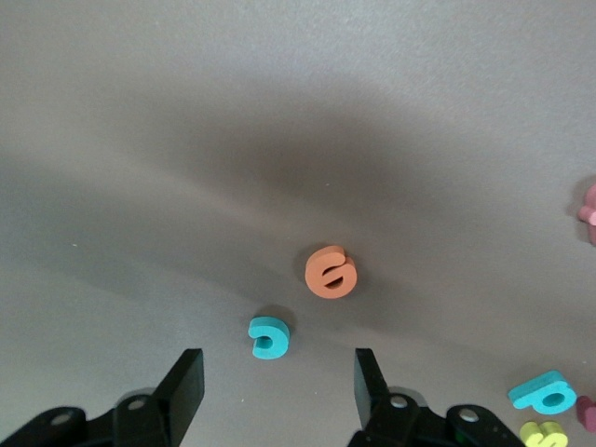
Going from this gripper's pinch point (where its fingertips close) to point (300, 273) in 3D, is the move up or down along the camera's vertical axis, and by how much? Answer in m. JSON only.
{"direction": "up", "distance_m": 0.039}

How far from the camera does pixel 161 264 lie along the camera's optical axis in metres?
0.188

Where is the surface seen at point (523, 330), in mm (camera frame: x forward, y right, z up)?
(195, 122, -56)

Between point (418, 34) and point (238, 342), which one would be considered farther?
point (238, 342)

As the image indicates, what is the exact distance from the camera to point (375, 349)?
20.5cm

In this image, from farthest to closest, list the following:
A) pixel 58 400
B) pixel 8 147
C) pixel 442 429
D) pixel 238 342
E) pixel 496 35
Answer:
pixel 58 400, pixel 238 342, pixel 8 147, pixel 496 35, pixel 442 429

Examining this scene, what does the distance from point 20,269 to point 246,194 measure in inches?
5.28

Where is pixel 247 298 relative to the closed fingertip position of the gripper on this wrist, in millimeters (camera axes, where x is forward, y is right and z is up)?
(30, -18, 24)

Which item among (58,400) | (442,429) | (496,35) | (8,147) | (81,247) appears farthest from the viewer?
(58,400)

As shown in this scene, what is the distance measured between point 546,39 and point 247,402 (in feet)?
0.794

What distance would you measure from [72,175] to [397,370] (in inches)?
7.94

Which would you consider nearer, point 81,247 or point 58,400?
point 81,247

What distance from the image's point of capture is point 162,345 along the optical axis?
8.33 inches

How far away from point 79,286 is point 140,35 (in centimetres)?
13.4

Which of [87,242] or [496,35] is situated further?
[87,242]

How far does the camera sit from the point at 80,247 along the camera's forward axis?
0.186 metres

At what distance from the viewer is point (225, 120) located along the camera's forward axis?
0.156 metres

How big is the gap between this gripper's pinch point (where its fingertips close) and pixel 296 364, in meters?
0.053

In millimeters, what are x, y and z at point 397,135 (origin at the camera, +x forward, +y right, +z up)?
(155, 41, 40)

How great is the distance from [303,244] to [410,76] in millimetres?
88

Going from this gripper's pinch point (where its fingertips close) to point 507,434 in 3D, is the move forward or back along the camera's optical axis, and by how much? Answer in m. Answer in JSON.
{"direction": "back", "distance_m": 0.069}

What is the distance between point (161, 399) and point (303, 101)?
123 millimetres

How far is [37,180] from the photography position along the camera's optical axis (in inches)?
6.74

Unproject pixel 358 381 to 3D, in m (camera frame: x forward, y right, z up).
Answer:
(0.143, 0.023, -0.061)

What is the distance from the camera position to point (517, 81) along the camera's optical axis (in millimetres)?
144

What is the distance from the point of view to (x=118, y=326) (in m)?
0.207

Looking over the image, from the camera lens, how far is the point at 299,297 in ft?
0.632
